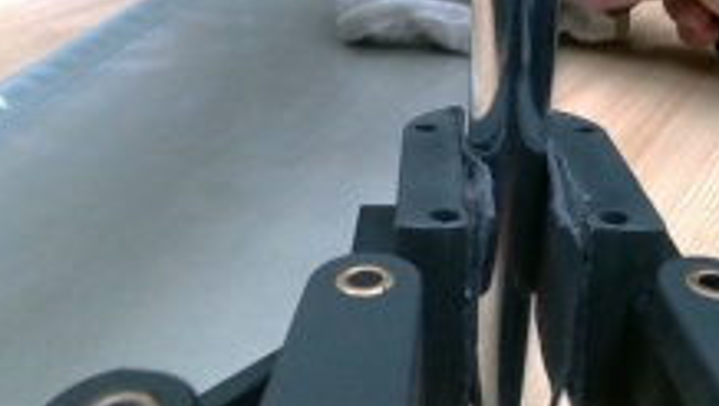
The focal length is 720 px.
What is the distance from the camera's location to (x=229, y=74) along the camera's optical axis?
1.277ft

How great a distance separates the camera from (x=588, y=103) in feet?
1.152

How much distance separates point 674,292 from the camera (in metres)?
0.069

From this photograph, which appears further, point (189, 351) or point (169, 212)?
point (169, 212)

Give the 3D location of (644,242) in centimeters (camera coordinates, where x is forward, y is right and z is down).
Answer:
(7.6, 3.1, 0.4)

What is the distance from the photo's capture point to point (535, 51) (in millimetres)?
83

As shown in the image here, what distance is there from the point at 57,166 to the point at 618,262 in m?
0.286

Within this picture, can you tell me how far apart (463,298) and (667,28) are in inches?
16.52

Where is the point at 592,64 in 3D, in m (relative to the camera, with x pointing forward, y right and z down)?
(0.391, 0.132, -0.078)

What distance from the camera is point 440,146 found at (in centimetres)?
9.7

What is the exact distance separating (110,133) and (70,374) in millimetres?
145

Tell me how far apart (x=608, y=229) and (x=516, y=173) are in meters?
0.017

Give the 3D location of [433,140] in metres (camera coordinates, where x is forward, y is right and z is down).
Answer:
(0.101, 0.011, -0.009)

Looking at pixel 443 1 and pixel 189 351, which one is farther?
pixel 443 1

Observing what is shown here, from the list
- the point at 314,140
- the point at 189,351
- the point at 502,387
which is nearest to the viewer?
the point at 502,387

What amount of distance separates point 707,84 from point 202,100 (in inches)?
10.48

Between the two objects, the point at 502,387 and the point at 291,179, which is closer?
the point at 502,387

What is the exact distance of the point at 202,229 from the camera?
0.908 ft

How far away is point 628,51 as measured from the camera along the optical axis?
40.5 cm

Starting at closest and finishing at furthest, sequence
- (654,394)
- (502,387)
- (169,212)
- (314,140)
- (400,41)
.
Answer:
(654,394), (502,387), (169,212), (314,140), (400,41)

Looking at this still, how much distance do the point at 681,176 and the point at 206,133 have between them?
0.212 meters

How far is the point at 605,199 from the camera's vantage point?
0.081 metres

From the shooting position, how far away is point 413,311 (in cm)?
6.9
